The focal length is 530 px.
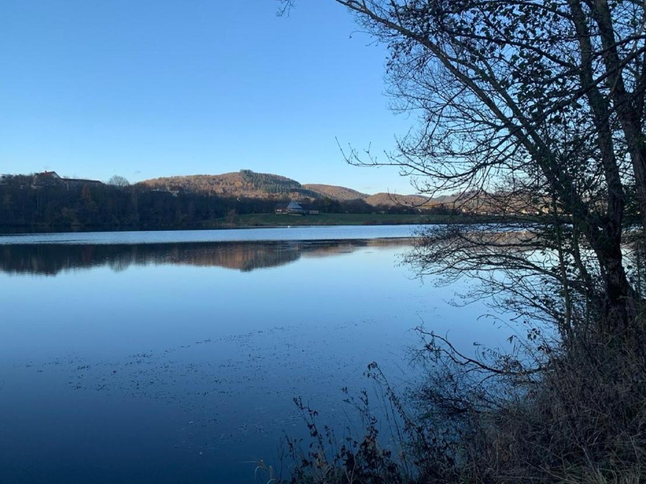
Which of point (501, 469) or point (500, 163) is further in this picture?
point (500, 163)

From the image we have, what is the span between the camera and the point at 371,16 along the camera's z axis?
6887mm

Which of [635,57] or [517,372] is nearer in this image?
[635,57]

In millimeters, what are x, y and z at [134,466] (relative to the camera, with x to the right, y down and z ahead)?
(-2052, 2441, 5788)

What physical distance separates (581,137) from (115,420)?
21.0 feet

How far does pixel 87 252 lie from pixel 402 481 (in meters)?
32.2

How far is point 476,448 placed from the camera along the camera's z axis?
4.74 meters

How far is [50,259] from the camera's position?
2814 centimetres

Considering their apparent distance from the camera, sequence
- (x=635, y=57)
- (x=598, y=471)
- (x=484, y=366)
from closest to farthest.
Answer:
(x=598, y=471), (x=635, y=57), (x=484, y=366)

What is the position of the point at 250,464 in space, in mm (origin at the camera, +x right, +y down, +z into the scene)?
(-780, 2406, 5739)

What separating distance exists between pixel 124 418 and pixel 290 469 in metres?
2.78

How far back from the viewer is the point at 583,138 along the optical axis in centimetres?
457

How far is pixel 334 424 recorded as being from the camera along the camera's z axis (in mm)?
6433

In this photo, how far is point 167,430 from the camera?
21.5 feet

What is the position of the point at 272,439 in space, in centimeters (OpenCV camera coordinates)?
(-59, 232, 622)

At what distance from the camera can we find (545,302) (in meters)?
7.13

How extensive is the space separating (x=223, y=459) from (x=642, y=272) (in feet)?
21.6

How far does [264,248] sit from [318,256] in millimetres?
8040

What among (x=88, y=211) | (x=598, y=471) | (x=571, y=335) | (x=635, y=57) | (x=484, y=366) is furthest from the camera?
(x=88, y=211)

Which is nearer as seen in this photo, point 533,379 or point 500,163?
point 500,163

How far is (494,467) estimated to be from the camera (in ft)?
13.1

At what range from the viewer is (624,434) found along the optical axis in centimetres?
369

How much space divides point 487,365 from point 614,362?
11.5ft
